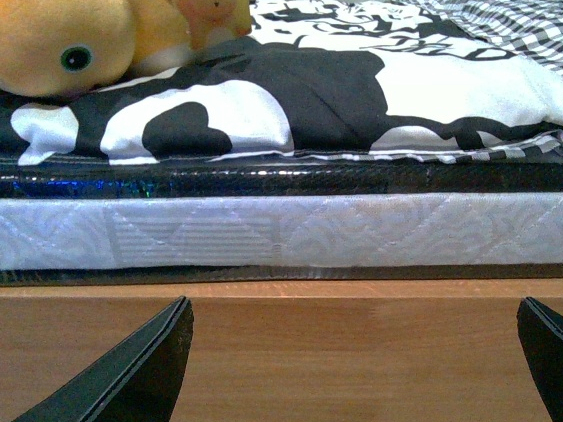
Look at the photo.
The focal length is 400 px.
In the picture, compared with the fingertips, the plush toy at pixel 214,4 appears higher.
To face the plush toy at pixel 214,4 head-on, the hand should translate 0.091 m left and 0.063 m up.
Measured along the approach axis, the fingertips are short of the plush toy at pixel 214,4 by 0.275 m.
